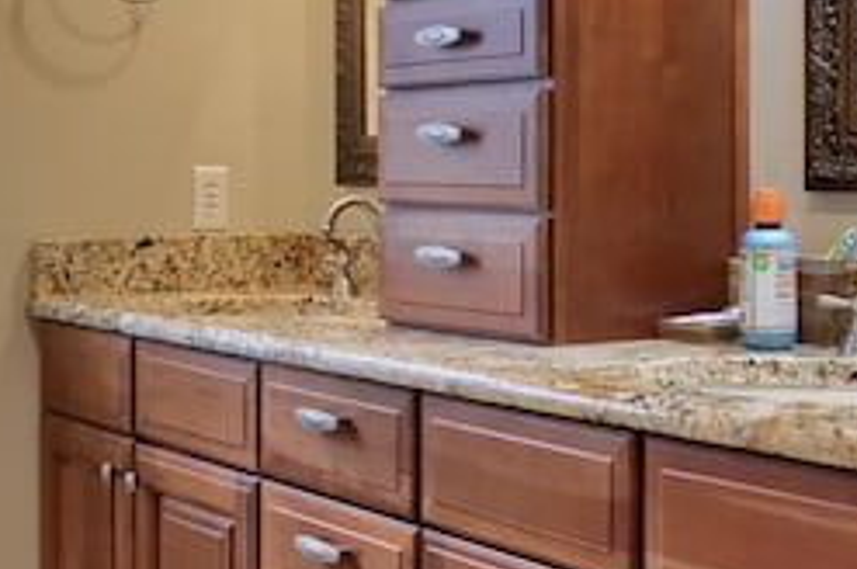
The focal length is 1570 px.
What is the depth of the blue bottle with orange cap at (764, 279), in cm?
202.3
